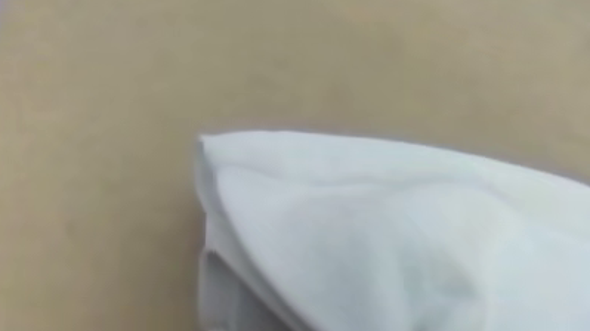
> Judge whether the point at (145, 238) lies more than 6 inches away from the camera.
Yes.
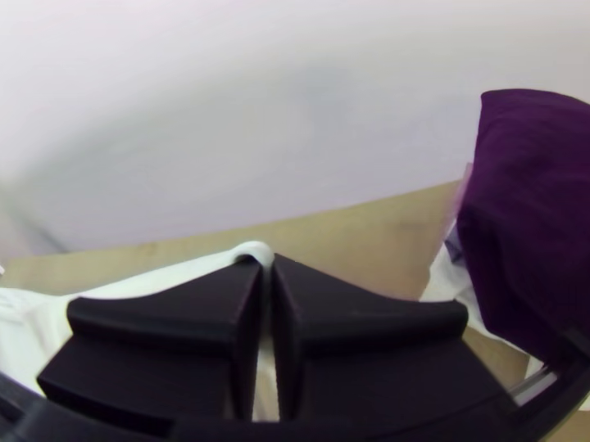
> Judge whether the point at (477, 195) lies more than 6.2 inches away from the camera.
No.
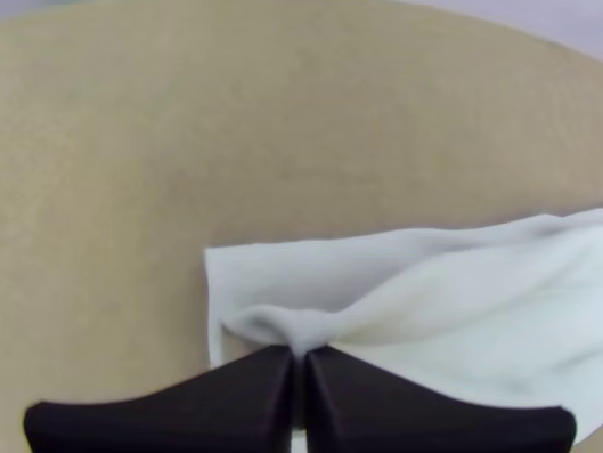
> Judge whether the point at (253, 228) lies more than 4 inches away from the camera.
Yes.
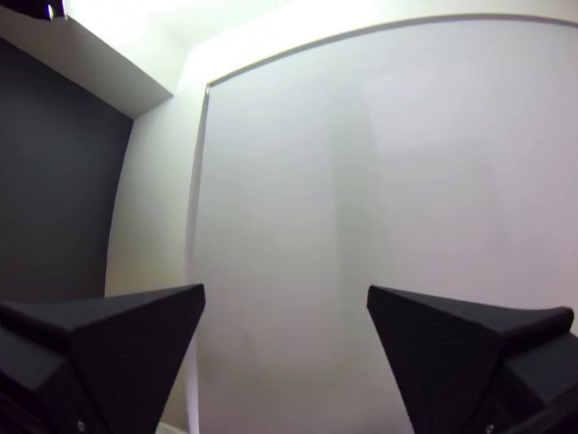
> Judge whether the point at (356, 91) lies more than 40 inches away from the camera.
No.
